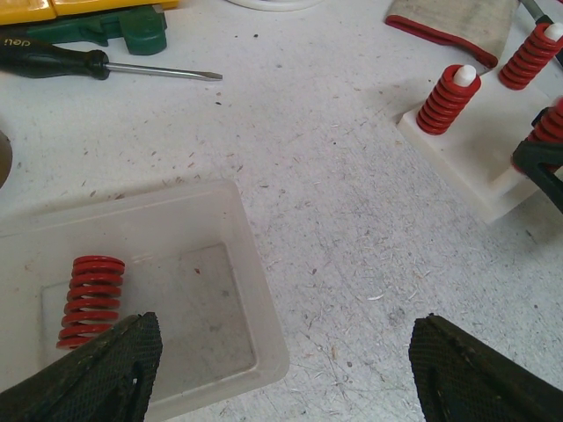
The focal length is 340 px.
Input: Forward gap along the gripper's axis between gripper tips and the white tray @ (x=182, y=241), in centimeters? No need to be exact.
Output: approximately 14cm
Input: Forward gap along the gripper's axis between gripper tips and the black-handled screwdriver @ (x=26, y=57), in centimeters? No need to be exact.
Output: approximately 23cm
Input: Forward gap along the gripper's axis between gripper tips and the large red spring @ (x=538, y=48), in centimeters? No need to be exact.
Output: approximately 27cm
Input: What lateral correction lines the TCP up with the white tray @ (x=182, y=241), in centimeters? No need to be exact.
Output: left 8cm
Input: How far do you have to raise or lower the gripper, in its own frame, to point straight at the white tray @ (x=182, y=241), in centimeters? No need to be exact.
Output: down 5cm
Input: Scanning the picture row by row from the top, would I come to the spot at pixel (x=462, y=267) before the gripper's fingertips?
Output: yes
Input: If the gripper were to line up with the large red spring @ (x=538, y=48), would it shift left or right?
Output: right
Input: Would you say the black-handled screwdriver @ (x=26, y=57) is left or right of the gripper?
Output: left
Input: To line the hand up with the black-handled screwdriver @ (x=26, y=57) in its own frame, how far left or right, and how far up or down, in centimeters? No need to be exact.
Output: left 22cm; up 7cm
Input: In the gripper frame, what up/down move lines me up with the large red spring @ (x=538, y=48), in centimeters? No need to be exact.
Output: up 8cm
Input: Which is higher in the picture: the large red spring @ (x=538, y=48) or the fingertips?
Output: the large red spring @ (x=538, y=48)
